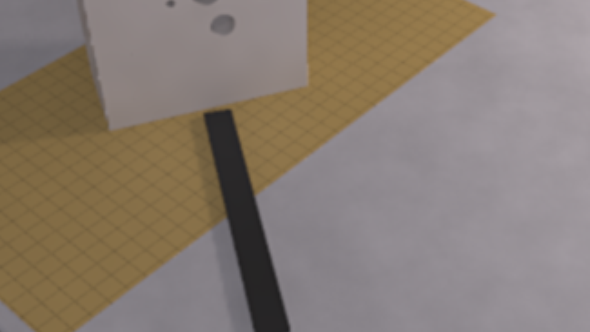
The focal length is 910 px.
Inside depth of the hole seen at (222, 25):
1.2 centimetres
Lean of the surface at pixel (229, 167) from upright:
90°
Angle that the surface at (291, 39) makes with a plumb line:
0°
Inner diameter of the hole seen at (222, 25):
1.7 centimetres
